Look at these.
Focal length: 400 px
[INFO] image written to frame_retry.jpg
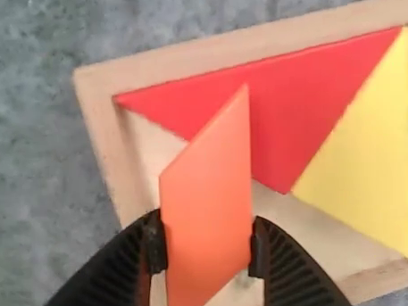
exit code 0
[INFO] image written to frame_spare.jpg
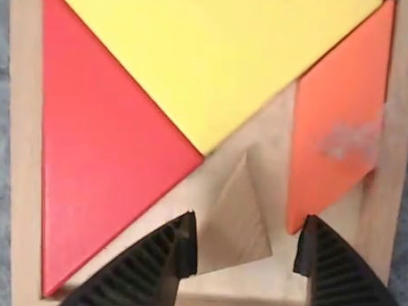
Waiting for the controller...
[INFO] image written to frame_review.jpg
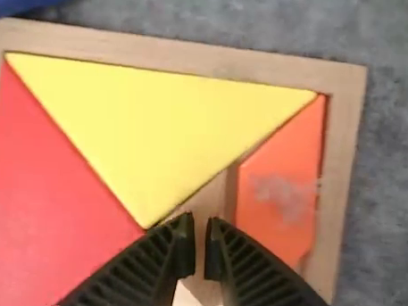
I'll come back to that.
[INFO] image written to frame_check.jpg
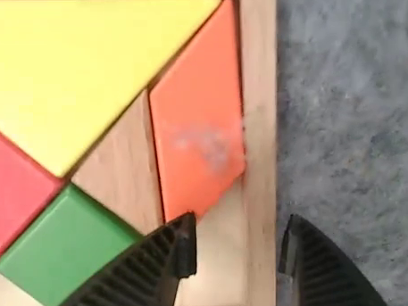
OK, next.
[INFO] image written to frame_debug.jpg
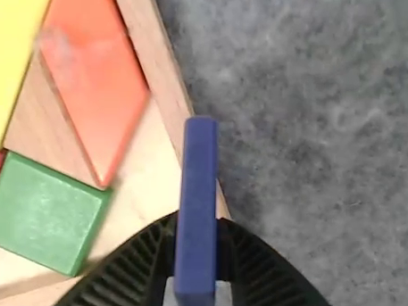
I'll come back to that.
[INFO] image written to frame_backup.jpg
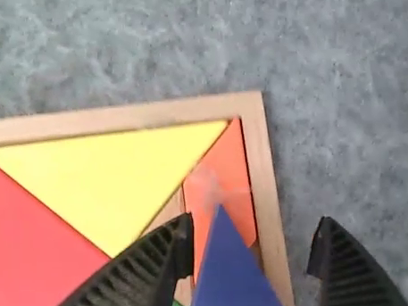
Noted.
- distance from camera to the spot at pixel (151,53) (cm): 18.1
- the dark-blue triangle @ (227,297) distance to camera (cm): 14.4
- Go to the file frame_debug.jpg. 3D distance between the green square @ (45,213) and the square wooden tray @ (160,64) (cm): 6.6
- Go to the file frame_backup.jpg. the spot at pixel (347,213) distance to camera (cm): 16.3
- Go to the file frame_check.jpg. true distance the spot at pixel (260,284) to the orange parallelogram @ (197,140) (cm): 5.2
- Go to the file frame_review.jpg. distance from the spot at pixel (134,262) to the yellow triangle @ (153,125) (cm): 4.5
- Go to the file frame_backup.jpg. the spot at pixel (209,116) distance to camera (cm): 16.8
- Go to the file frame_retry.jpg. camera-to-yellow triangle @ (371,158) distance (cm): 16.1
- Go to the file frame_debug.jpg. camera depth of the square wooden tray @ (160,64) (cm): 12.8
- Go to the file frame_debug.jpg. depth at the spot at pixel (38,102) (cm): 13.5
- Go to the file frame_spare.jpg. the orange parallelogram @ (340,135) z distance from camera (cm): 12.3
